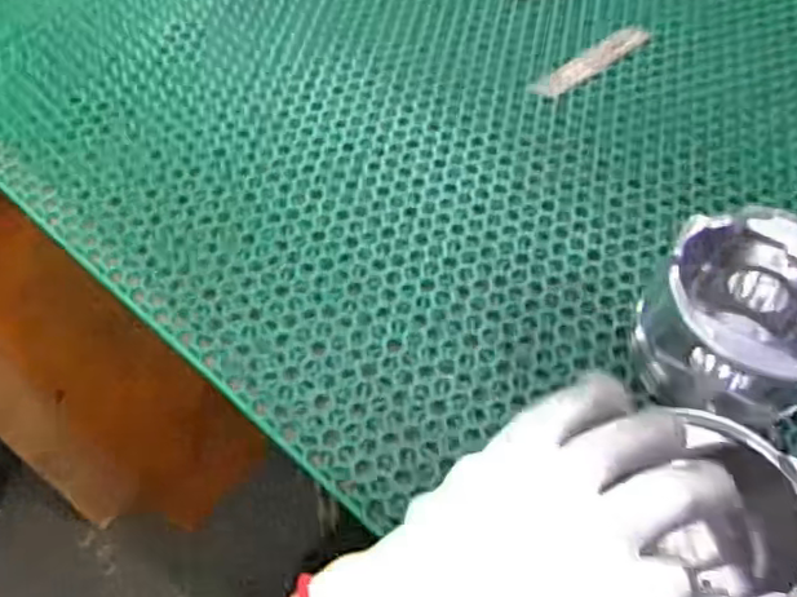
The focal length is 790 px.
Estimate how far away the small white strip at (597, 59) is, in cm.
56.0
